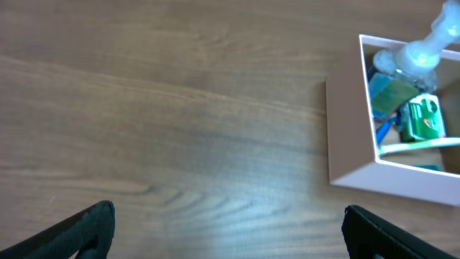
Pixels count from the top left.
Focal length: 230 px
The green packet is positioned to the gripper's right.
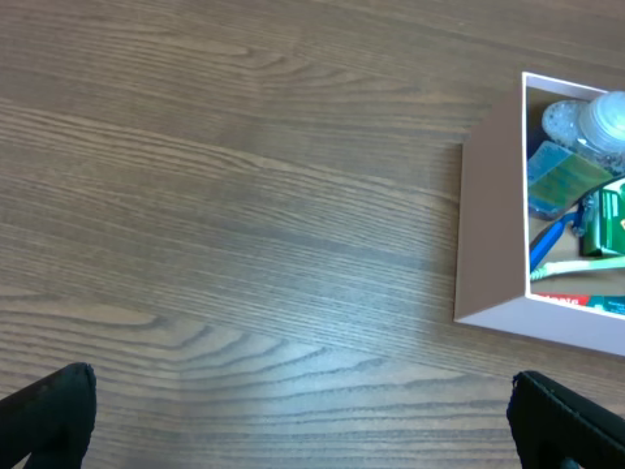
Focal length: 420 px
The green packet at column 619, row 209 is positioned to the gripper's right.
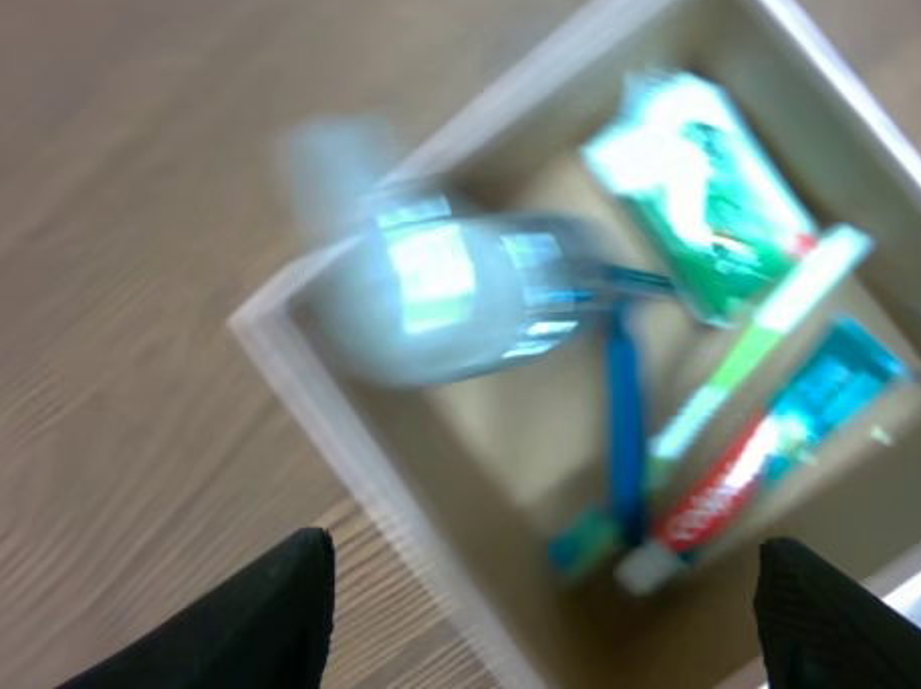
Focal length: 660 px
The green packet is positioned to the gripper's right.
